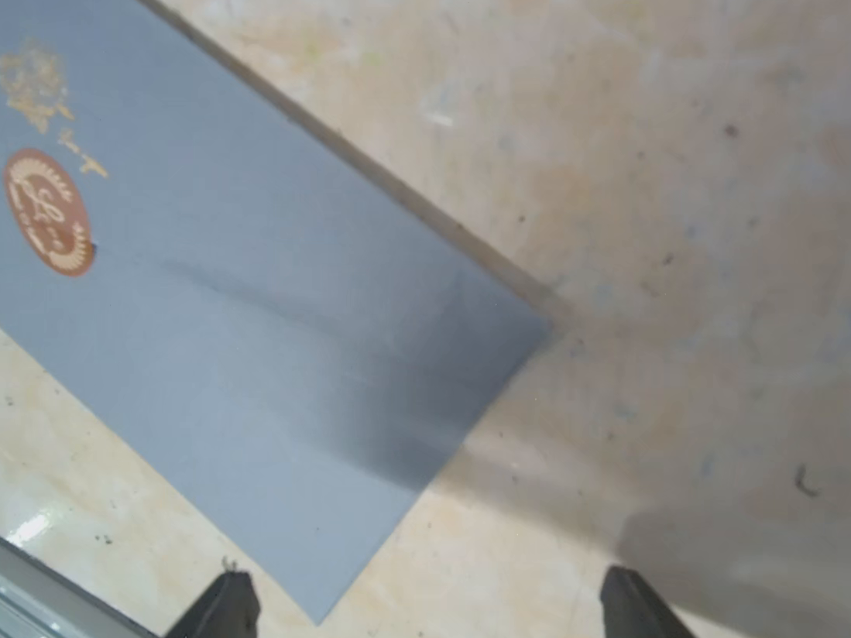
Determine the axial distance between the fingertips and the round seal. [cm] Round it. Don't use digits.
=> Six centimetres.
the move, not forward, that aims the claw at the round seal? [cm] Round it. Don't use digits.
=> Ten centimetres left, four centimetres up.
